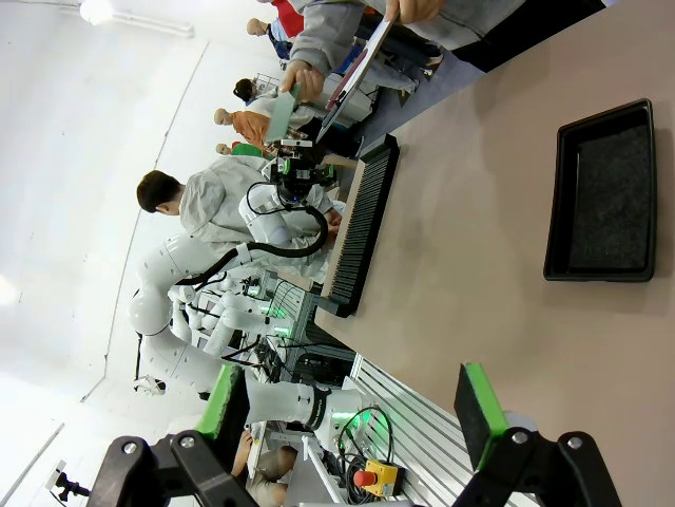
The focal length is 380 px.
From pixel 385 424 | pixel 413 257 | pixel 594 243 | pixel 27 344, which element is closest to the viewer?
pixel 594 243

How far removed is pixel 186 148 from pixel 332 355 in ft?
12.639

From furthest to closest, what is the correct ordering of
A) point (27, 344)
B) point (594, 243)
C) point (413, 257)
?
1. point (27, 344)
2. point (413, 257)
3. point (594, 243)

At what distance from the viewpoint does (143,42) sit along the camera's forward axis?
427.5 cm

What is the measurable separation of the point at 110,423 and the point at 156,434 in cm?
56.2

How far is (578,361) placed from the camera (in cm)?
32.5

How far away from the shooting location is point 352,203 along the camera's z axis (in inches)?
46.10

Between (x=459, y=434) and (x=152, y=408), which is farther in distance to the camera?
(x=152, y=408)

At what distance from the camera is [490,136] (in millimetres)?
581

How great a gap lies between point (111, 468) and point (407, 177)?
85.1 cm

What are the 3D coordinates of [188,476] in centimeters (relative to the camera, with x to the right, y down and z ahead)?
(-4.0, 5.7, 8.4)

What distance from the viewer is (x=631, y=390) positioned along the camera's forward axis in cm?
25.4

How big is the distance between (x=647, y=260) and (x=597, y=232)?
0.250 feet

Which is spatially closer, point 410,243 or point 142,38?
point 410,243

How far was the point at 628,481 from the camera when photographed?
0.714 feet

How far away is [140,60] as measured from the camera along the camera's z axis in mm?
4298

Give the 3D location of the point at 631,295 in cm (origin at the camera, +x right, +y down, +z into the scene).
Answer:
(27.8, 3.1, 28.5)

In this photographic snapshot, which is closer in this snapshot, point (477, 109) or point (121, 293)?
point (477, 109)

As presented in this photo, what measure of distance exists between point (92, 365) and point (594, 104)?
585.0 cm

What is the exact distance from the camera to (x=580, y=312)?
34.1 cm

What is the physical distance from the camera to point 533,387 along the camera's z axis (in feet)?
1.219

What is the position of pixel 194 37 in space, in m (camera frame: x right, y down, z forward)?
(-2.094, -3.253, 4.558)

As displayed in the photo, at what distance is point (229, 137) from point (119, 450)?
535.3 centimetres
